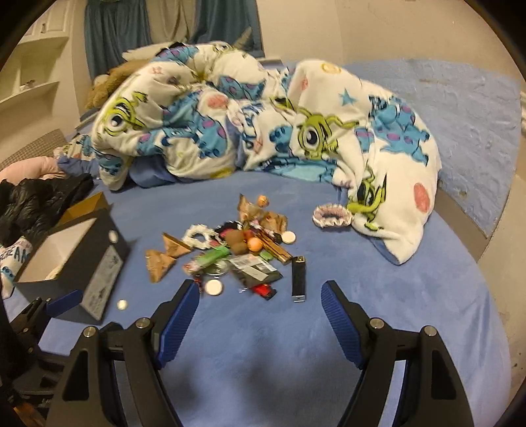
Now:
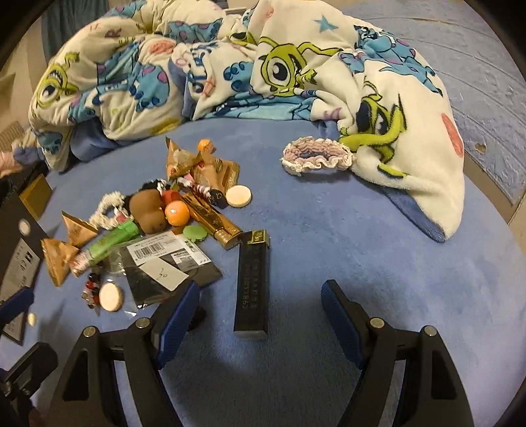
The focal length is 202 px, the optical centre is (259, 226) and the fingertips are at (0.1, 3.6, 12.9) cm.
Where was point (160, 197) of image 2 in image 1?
[243, 234]
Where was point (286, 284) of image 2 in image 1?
[314, 282]
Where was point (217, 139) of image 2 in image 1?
[268, 193]
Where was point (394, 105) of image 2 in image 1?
[378, 186]
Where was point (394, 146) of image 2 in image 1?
[375, 212]
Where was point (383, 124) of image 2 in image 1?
[370, 199]
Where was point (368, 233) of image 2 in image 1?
[355, 259]
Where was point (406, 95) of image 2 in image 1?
[391, 174]
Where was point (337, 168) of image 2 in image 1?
[342, 225]
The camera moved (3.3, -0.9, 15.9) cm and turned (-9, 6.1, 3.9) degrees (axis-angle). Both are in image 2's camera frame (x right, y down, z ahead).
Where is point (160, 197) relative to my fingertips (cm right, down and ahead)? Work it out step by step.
Same point in image 1: (243, 234)
Lens distortion: too large to triangulate
Depth ≈ 17.6 cm
Right of the camera ≈ -9.5 cm
Down from the camera ≈ -2.8 cm
From the fingertips = (right, down, depth) − fingertips = (-9.5, -2.8, 17.6) − (0.1, 3.6, 12.9) = (-9.6, -6.4, 4.7) cm
Between the fingers? no
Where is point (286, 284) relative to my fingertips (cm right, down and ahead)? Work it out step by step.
Same point in image 1: (314, 282)
Lens distortion: too large to triangulate
Depth ≈ 12.5 cm
Right of the camera = (x − centre x) × depth / focal length = (286 − 259) × 12.5 / 202 = 1.7 cm
Down from the camera = (y − centre y) × depth / focal length = (284 − 226) × 12.5 / 202 = 3.6 cm
From the fingertips = (right, down, depth) − fingertips = (1.7, 3.6, 12.5) − (0.1, 3.6, 12.9) = (1.6, 0.0, -0.4) cm
Between the fingers? yes
